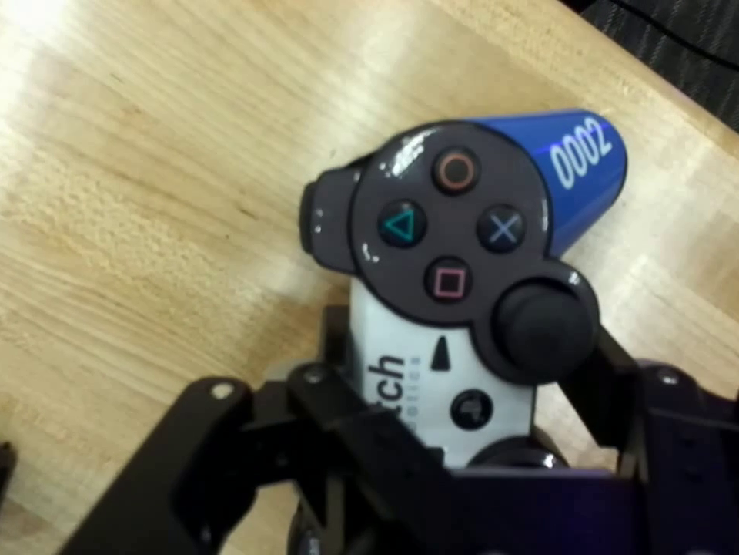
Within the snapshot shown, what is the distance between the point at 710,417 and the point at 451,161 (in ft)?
0.241

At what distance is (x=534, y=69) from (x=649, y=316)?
0.298 feet

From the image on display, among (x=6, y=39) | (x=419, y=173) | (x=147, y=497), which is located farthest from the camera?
(x=6, y=39)

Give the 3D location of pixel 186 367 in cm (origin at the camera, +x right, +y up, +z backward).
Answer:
(-6.1, -3.0, -18.7)

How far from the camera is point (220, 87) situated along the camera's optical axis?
17.8 cm

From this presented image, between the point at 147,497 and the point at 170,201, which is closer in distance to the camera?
the point at 147,497

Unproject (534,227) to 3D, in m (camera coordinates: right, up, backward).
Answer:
(0.038, 0.011, -0.131)

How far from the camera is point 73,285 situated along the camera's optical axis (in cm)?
18.2

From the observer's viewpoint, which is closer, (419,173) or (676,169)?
(419,173)

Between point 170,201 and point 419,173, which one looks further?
point 170,201

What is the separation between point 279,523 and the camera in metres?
0.194

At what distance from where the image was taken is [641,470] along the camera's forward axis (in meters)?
0.090

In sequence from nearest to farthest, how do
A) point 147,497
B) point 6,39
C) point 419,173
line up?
point 147,497, point 419,173, point 6,39

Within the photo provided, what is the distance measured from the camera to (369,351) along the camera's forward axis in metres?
0.138

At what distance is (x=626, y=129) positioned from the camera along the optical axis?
0.612 feet

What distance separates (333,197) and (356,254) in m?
0.015

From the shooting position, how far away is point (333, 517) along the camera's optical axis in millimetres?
104

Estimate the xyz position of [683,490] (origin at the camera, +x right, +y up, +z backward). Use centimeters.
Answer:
(4.5, -3.1, -8.3)

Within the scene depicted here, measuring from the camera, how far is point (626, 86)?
0.185m

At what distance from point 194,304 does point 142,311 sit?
0.017 metres

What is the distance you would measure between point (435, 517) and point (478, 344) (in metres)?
0.063

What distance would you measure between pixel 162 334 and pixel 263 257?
1.66 inches

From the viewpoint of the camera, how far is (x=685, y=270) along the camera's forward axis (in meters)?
0.193
